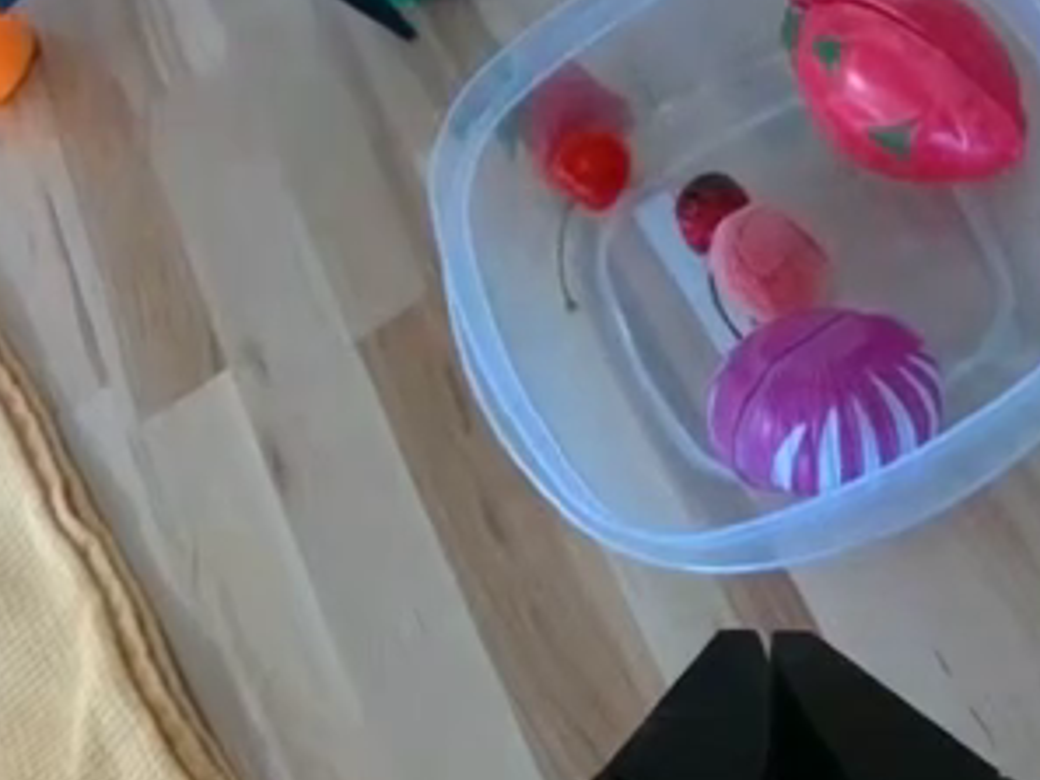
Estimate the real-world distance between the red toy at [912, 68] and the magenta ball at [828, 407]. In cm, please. 8.5 centimetres
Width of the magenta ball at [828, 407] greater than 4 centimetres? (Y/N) Y
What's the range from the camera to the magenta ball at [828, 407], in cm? 26.3 centimetres
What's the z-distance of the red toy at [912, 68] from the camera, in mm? 271 millimetres
